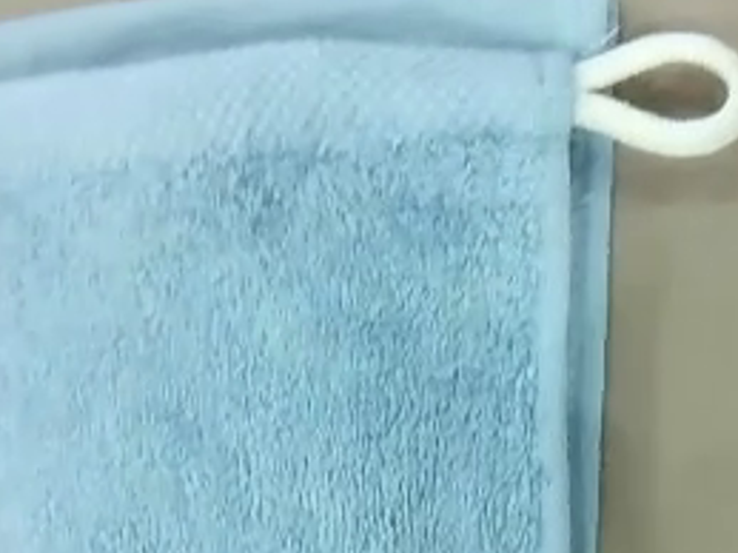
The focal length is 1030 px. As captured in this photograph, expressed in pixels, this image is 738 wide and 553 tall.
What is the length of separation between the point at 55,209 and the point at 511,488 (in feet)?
0.343

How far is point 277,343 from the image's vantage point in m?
0.191

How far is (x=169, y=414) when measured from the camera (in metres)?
0.198

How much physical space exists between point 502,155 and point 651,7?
0.122ft

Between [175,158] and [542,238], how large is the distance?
6.9cm

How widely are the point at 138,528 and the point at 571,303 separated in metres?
0.097

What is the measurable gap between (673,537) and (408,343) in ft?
0.192

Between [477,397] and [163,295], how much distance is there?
0.063 metres

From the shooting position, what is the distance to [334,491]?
0.621 feet

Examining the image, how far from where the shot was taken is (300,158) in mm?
180

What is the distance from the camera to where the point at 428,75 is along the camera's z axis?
0.571ft

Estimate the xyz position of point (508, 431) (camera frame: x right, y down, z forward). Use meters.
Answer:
(0.024, 0.027, 0.177)

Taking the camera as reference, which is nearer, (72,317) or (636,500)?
(636,500)

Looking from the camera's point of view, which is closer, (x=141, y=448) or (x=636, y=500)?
(x=636, y=500)

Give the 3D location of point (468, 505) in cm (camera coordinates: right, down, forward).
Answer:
(1.7, 4.1, 18.0)

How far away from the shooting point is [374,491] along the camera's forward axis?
187 mm

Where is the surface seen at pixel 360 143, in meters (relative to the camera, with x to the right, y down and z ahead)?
(-0.002, -0.023, 0.177)

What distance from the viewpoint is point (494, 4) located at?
17.6 centimetres

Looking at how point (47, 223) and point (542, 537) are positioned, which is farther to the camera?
point (47, 223)

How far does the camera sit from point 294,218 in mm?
184

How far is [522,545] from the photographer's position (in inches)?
6.91
